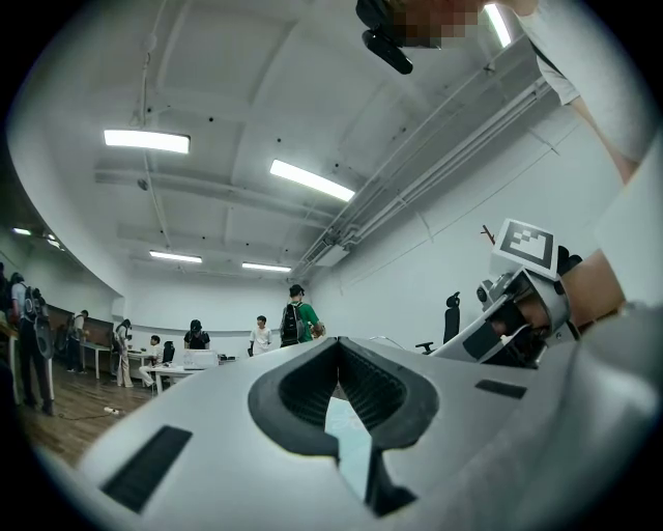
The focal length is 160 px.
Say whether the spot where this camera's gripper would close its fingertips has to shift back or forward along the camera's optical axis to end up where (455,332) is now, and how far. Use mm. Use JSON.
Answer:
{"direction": "forward", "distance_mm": 1212}

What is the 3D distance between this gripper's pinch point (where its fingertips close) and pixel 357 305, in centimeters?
348.8

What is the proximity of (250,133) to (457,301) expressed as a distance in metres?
3.635

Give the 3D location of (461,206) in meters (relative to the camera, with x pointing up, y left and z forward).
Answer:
(0.871, -1.989, 1.964)

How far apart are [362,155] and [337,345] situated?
311.0cm

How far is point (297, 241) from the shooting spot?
3855 mm

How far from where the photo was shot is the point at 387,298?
2.868 metres

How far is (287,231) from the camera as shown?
351.7 centimetres

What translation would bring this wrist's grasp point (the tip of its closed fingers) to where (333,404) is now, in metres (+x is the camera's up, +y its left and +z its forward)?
(-0.528, 0.011, 0.399)

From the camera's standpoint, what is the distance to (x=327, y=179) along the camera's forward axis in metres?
1.989

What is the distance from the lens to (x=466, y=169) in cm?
186.0

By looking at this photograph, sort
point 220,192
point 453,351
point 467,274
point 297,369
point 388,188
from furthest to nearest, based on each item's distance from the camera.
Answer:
point 388,188 → point 220,192 → point 467,274 → point 453,351 → point 297,369

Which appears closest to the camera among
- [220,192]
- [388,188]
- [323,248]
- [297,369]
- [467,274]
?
[297,369]

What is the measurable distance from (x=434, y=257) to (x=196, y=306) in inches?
206.76

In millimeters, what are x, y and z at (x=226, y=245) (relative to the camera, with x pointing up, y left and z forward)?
(427, 2622, 3374)

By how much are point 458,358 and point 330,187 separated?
231.0 centimetres

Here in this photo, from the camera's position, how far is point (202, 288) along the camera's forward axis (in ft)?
11.013

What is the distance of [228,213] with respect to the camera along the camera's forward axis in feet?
8.792

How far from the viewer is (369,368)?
0.253 feet

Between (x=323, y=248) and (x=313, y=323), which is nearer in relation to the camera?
(x=313, y=323)

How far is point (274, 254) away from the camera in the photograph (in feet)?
13.579

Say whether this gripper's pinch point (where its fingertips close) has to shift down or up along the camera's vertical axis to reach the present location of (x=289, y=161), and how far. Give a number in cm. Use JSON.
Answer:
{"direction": "up", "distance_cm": 176.6}

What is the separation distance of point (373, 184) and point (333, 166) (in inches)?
34.46

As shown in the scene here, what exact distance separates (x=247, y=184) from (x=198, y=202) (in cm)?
105.7

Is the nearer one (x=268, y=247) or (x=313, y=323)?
(x=313, y=323)

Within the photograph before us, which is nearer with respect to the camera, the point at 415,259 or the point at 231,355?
the point at 415,259

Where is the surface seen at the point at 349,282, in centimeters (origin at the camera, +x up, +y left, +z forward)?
(-48.1, -38.3, 374.1)
